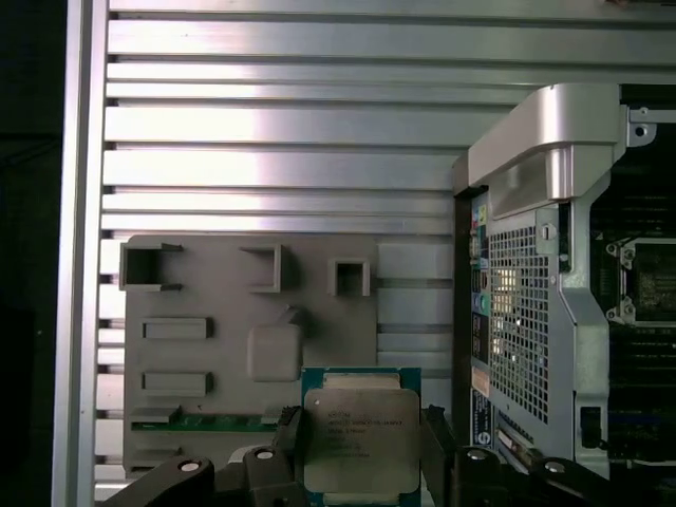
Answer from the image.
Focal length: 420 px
(1) Measured from the camera, is the cpu at (361, 437) farther than the spot at (621, 361)? Return JSON.
Solution: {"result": false}
(2) Could you estimate how far the grey fixture plate at (212, 306) is from the camera (cm)? Return JSON.
Solution: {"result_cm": 36.2}
(3) I'm trying to figure out if the spot at (78, 365) or the spot at (645, 446) is closer to the camera. Which? Return JSON.
Solution: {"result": "spot at (645, 446)"}
